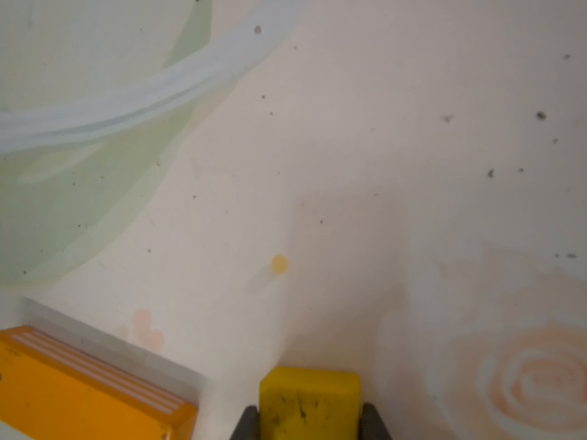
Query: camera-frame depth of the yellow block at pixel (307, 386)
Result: 87 millimetres
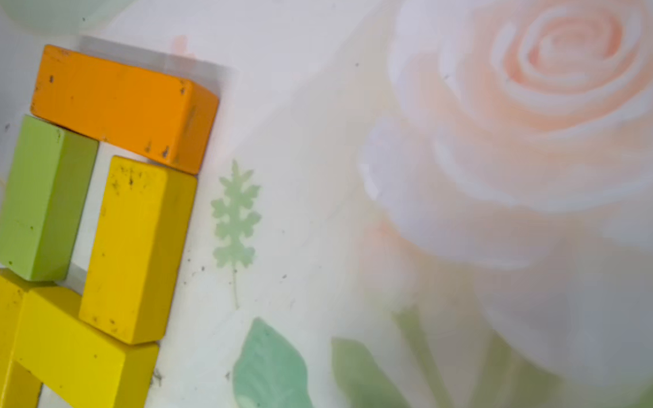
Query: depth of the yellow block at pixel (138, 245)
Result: 140 millimetres
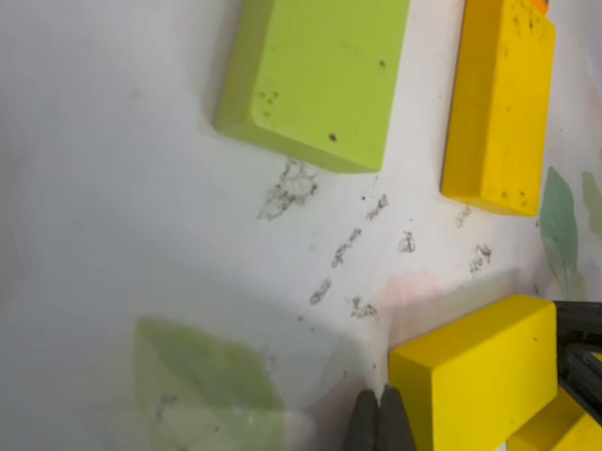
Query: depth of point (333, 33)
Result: 73 millimetres
